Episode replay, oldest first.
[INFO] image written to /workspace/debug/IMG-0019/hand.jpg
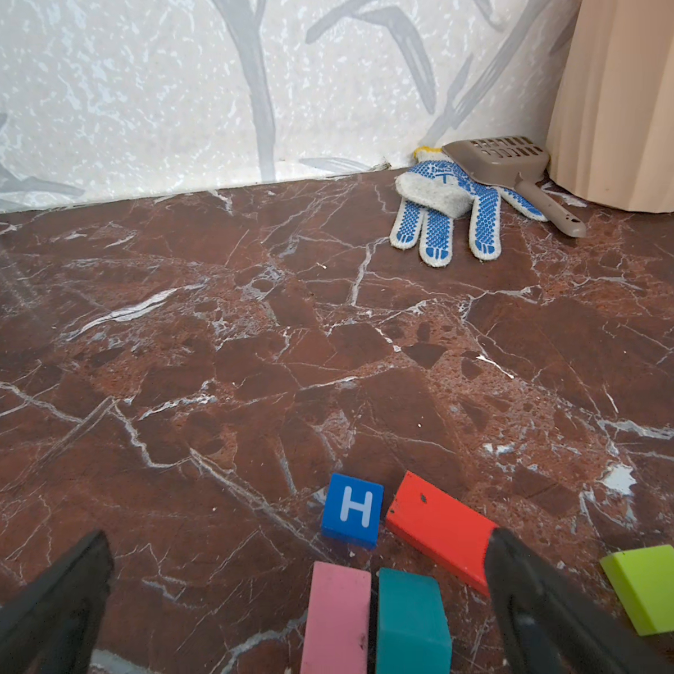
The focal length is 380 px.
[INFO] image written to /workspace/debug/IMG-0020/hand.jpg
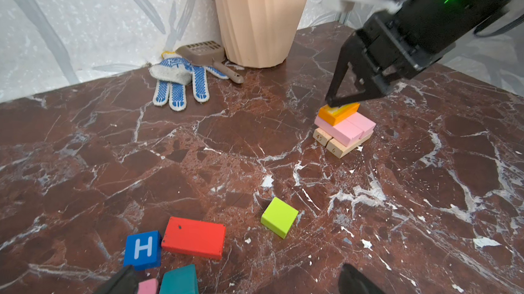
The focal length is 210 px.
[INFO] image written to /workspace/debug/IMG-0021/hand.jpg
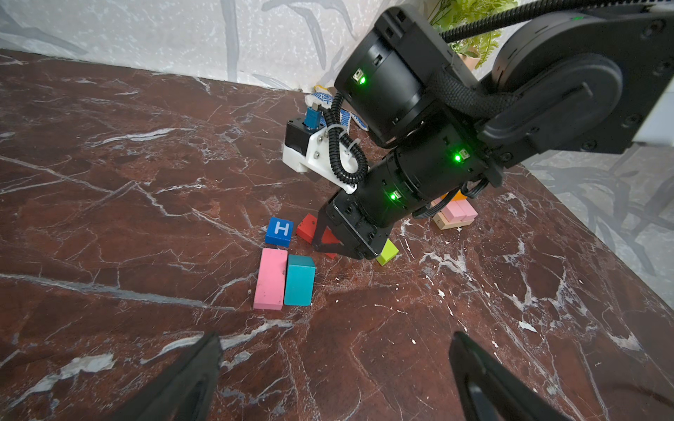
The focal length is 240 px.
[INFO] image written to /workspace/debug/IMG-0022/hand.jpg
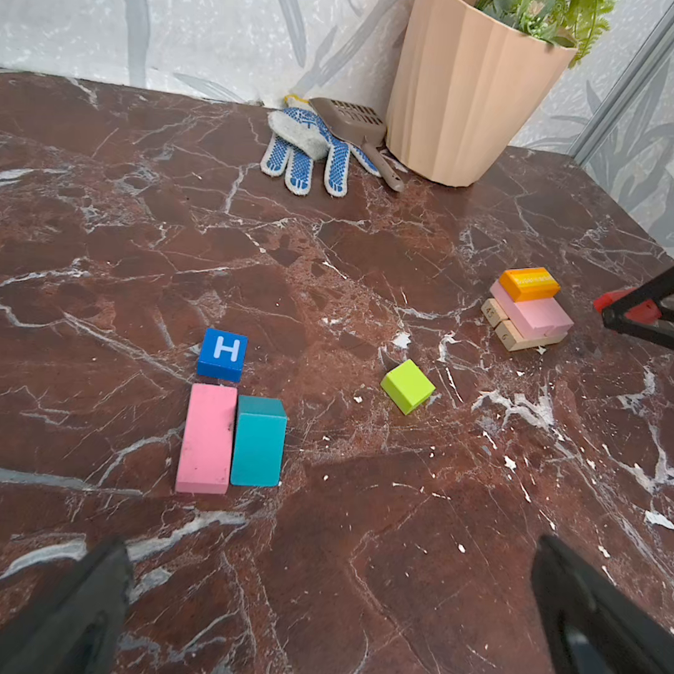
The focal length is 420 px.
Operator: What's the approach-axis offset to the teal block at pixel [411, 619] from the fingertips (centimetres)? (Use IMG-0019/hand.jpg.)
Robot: 4
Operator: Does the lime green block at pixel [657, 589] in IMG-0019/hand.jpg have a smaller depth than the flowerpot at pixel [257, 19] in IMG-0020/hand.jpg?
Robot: yes
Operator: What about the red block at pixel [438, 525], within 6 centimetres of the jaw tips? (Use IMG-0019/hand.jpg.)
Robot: no
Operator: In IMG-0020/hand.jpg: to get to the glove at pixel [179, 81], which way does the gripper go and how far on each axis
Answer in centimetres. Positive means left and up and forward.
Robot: (+11, +3, +35)
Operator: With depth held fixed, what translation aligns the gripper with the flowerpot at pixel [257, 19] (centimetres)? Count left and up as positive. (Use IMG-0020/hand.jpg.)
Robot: (-4, +13)
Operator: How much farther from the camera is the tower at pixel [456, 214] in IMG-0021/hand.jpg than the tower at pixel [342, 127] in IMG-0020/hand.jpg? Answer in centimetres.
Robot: 10
